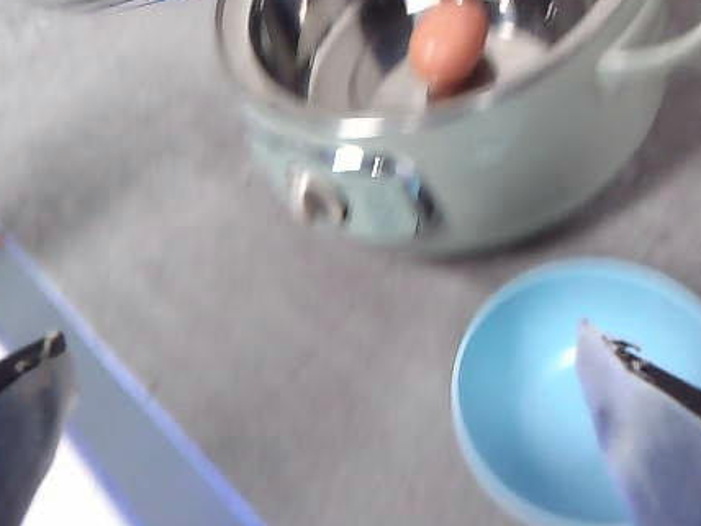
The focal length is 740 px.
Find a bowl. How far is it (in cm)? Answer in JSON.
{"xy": [528, 443], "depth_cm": 35.9}
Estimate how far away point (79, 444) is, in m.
0.476
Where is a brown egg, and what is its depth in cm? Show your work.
Location: (447, 36)
Edges: (420, 20), (478, 63)
Size in the image = sqrt((478 - 420)^2 + (63 - 20)^2) = 72 px
True size: about 4.2 cm
Depth = focal length * true size / size in the image = 740 * 4.2 / 72 = 43.2 cm
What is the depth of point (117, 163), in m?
0.594
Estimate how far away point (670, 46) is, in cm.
32.3
